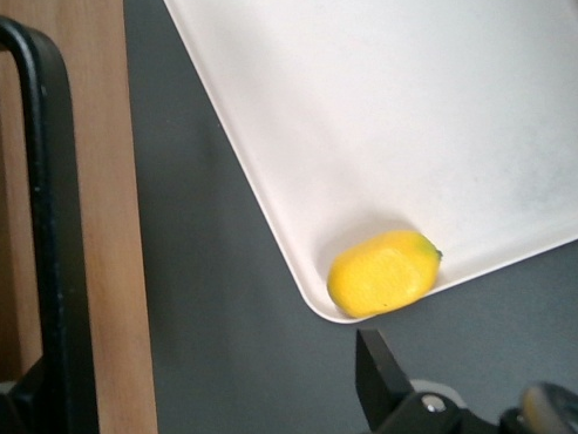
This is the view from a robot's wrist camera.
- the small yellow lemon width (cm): 5.2
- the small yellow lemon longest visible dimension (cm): 8.3
